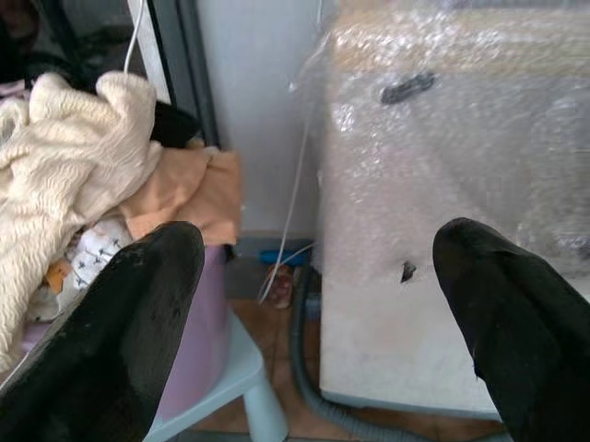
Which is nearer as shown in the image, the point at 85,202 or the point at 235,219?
the point at 85,202

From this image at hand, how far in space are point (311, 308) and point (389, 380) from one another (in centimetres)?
34.3

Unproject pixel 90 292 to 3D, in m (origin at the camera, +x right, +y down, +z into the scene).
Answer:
(-0.036, 0.013, 0.065)

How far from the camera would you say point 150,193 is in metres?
0.378

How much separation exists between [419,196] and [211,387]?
0.482 meters

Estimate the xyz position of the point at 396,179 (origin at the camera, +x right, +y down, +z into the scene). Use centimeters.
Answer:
(11.3, -4.7, 42.7)

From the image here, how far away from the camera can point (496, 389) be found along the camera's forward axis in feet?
0.244

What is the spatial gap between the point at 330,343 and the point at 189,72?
2.277ft

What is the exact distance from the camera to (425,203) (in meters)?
0.433

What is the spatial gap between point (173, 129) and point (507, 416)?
424mm

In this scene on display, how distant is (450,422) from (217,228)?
782 millimetres

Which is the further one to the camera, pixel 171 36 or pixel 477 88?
pixel 171 36

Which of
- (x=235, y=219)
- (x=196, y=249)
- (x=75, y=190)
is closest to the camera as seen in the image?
(x=196, y=249)

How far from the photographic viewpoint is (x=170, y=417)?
593 millimetres

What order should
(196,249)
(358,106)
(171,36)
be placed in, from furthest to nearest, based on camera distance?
(171,36)
(358,106)
(196,249)

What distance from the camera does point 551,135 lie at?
0.363 meters

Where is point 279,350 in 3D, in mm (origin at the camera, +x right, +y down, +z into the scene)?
(-50, 357, 1026)

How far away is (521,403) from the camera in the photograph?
2.65 inches

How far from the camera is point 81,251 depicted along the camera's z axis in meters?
0.348

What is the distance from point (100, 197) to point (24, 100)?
0.429ft

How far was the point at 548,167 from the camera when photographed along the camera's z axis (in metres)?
0.378

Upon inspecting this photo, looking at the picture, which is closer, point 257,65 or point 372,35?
point 372,35

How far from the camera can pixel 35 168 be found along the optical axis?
307mm
